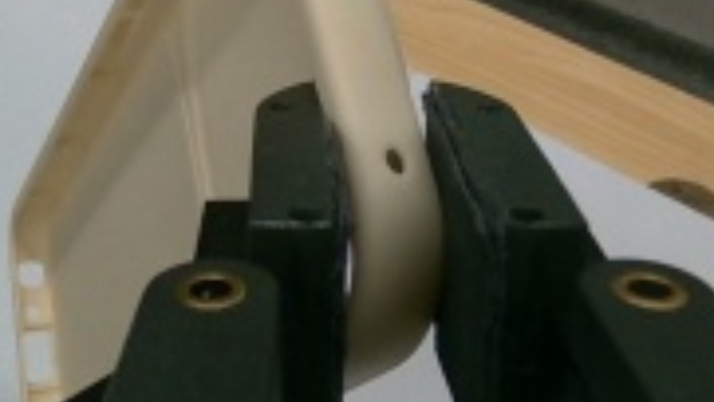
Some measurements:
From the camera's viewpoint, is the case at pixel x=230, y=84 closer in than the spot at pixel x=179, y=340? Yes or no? No
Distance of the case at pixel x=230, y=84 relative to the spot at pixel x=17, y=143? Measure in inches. Around 10.4 inches
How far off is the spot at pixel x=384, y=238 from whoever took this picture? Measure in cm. Around 9.0 centimeters
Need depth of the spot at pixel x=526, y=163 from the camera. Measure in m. Around 0.088 meters
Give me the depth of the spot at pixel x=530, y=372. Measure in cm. Around 8.1 centimeters
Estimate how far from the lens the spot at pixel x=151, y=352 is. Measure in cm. Around 6.3 centimeters
